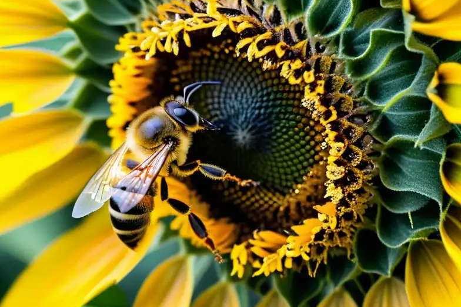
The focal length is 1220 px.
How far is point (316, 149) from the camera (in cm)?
10.8
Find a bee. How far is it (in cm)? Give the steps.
Position in the image: (159, 161)
Edges: (113, 227), (211, 81)
Size in pixels = √((211 − 113)² + (227 − 81)²) = 176 px
Physical size ≈ 1.6 cm
Distance from the camera = focal length × physical size / size in pixels = 1220 × 1.6 / 176 = 11.1 cm
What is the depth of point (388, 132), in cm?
10.4
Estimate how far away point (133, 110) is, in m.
0.12
